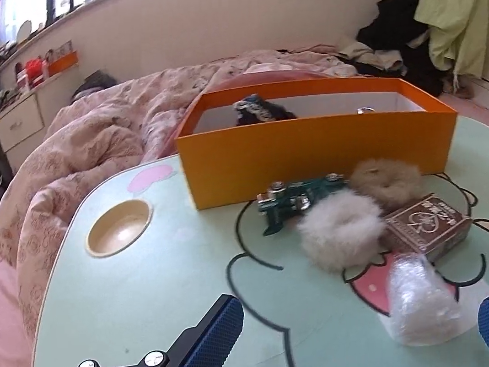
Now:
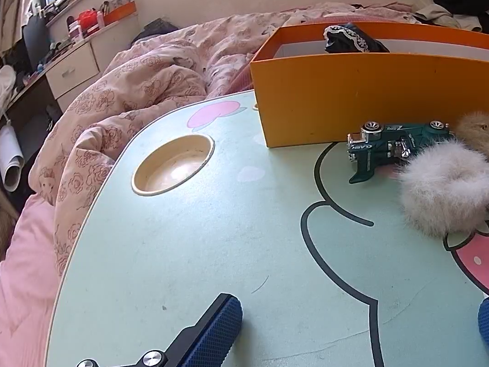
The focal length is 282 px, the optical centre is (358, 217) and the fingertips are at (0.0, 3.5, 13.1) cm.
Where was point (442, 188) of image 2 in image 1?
[331, 233]
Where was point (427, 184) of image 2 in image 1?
[318, 232]
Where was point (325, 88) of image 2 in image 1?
[237, 158]
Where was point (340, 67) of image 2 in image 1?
[248, 137]
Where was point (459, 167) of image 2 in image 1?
[348, 213]
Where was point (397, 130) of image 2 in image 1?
[298, 186]
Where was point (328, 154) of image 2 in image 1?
[246, 212]
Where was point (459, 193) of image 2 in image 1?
[346, 235]
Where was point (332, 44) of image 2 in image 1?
[241, 116]
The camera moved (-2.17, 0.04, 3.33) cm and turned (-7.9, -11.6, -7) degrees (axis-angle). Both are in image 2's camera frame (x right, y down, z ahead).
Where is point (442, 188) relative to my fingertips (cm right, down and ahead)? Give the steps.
In image 1: (331, 233)
Lens distortion: small
With the camera's turn undone = (331, 233) rotated by (7.9, 11.6, 7) degrees = (389, 194)
Disparity in x = 389 − 442 = -53 px
Pixels from centre = 389 − 358 = 31 px
Depth = (focal length × move right − pixels from centre × move ahead) / disparity = (282 × (-2.17) − 31 × 3.33) / (-53) = (-611.94 − 103.23) / (-53) = -715.17 / (-53) = 13.5 cm
Right of the camera = (x − centre x) × depth / focal length = (442 − 358) × 13.5 / 282 = 4.0 cm
Down from the camera = (y − centre y) × depth / focal length = (188 − 217) × 13.5 / 282 = -1.4 cm
Offset = (right, down, depth) − fingertips = (4.0, -1.4, 13.5) − (0.0, 3.5, 13.1) = (4.0, -4.9, 0.4) cm
If I closed now, would that point be between the fingertips? no
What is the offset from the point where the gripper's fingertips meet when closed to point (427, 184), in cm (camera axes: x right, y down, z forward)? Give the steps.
In image 1: (318, 232)
Lens distortion: small
With the camera's turn undone = (318, 232) rotated by (7.9, 11.6, 7) degrees = (376, 192)
Disparity in x = 376 − 427 = -51 px
Pixels from centre = 376 − 358 = 18 px
Depth = (focal length × move right − pixels from centre × move ahead) / disparity = (282 × (-2.17) − 18 × 3.33) / (-51) = (-611.94 − 59.94) / (-51) = -671.88 / (-51) = 13.2 cm
Right of the camera = (x − centre x) × depth / focal length = (427 − 358) × 13.2 / 282 = 3.2 cm
Down from the camera = (y − centre y) × depth / focal length = (184 − 217) × 13.2 / 282 = -1.5 cm
Offset = (right, down, depth) − fingertips = (3.2, -1.5, 13.2) − (0.0, 3.5, 13.1) = (3.2, -5.0, 0.1) cm
If I closed now, would that point be between the fingertips? no
